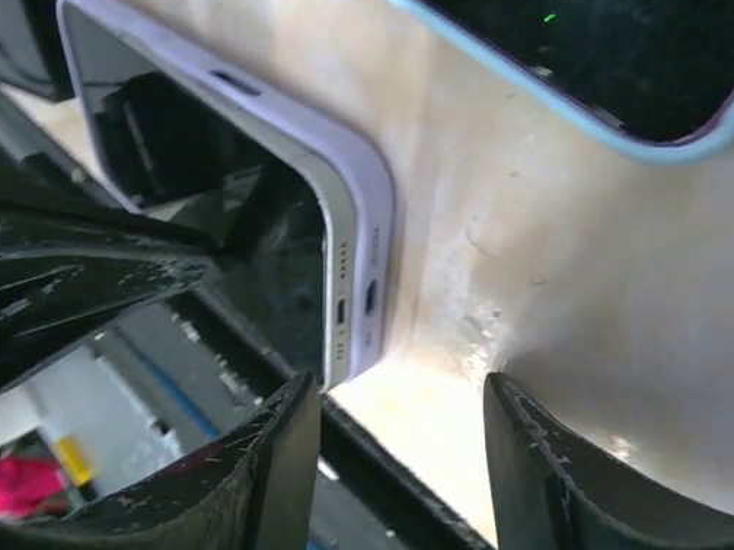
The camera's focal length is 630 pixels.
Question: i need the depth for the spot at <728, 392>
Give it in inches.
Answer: approx. 4.0 in

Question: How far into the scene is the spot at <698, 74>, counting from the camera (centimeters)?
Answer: approx. 7.7 cm

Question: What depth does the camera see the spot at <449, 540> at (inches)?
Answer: approx. 8.6 in

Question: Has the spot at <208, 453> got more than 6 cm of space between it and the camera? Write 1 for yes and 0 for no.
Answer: 1

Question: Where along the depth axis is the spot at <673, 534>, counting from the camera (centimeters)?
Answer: approx. 6.0 cm

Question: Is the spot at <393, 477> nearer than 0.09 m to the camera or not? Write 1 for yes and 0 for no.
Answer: 0

